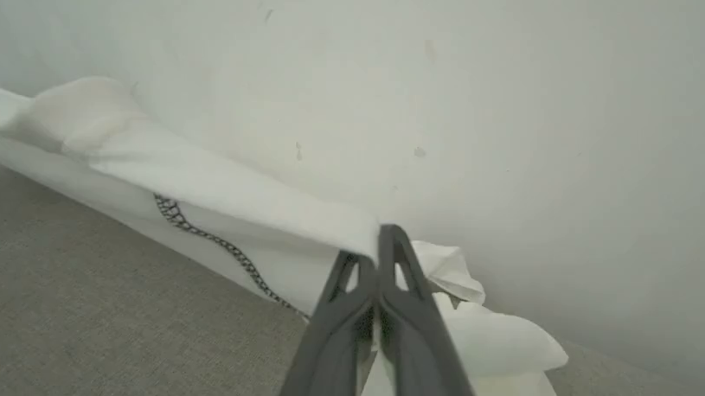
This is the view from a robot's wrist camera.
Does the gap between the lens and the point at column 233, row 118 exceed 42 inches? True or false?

false

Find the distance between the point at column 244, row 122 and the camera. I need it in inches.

17 inches

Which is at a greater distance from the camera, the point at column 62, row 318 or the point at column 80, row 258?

the point at column 80, row 258

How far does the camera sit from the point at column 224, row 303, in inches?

11 inches

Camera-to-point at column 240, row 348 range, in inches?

10 inches

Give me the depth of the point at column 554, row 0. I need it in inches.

10 inches

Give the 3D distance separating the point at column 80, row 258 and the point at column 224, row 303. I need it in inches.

4 inches

